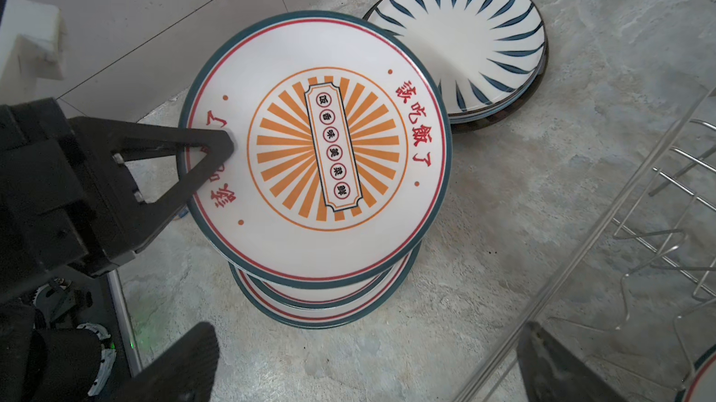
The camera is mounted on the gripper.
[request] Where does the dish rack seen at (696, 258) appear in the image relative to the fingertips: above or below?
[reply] above
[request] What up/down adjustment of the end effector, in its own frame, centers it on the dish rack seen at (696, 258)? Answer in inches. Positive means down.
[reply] 3.9
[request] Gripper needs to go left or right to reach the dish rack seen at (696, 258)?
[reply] right
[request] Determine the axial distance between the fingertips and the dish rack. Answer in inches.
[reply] 5.5
